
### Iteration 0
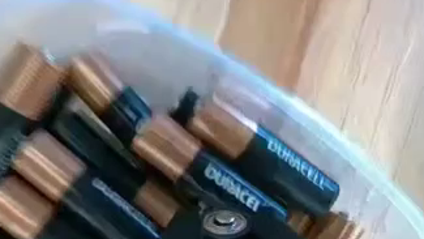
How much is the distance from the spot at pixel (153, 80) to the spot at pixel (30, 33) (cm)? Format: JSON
{"answer_cm": 4.5}

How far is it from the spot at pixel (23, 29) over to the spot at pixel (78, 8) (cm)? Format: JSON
{"answer_cm": 2.1}

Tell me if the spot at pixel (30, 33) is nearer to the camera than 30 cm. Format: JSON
{"answer": true}

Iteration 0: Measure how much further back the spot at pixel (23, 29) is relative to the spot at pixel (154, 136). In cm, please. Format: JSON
{"answer_cm": 2.3}


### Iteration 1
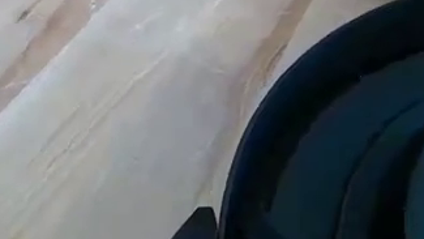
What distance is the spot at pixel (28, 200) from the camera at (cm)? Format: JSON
{"answer_cm": 13.8}


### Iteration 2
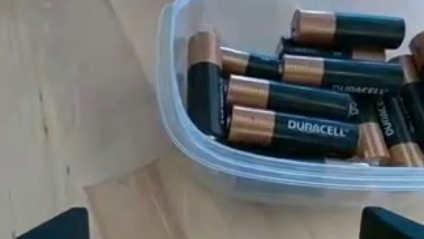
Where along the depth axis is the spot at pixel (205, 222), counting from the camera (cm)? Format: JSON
{"answer_cm": 16.7}

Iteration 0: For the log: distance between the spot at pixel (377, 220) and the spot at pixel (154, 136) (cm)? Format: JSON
{"answer_cm": 9.9}

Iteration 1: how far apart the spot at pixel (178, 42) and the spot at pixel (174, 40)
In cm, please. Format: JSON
{"answer_cm": 0.2}

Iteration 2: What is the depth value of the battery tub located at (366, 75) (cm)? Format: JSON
{"answer_cm": 18.1}

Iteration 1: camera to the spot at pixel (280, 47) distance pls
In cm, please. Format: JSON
{"answer_cm": 17.5}

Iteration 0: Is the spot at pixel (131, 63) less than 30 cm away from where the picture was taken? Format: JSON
{"answer": true}

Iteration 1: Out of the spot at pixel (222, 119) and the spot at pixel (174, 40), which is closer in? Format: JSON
{"answer": "spot at pixel (222, 119)"}

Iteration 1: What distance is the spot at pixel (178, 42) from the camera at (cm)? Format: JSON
{"answer_cm": 17.9}

